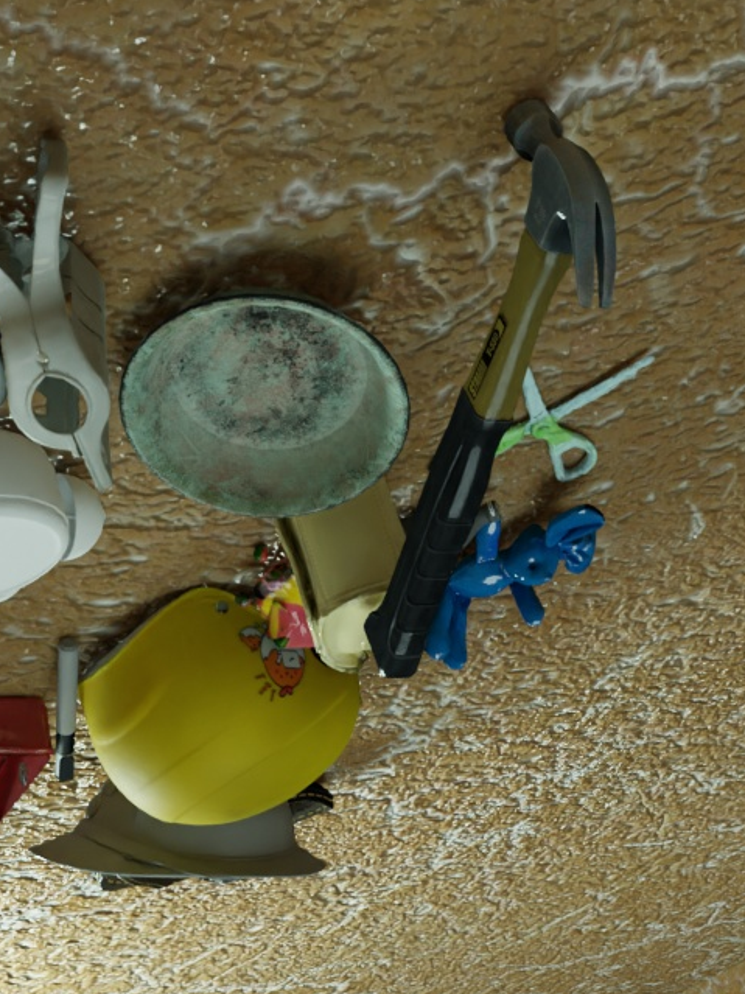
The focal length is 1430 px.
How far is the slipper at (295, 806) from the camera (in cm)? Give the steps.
Edges: (79, 826), (334, 806)
True size parallel to the image plane ≈ 26.1 cm
Apparent size = √((334 − 79)² + (826 − 806)²) = 256 px
Distance = focal length × true size ÷ apparent size = 1430 × 26.1 ÷ 256 = 145.8 cm
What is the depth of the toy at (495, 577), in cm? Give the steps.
Edges: (590, 505), (451, 669)
True size parallel to the image plane ≈ 16.2 cm
Apparent size = √((590 − 451)² + (669 − 505)²) = 215 px
Distance = focal length × true size ÷ apparent size = 1430 × 16.2 ÷ 215 = 107.7 cm
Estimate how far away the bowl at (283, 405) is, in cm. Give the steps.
Edges: (119, 405), (410, 405)
True size parallel to the image plane ≈ 16.0 cm
Apparent size = 410 − 119 = 291 px
Distance = focal length × true size ÷ apparent size = 1430 × 16.0 ÷ 291 = 78.6 cm
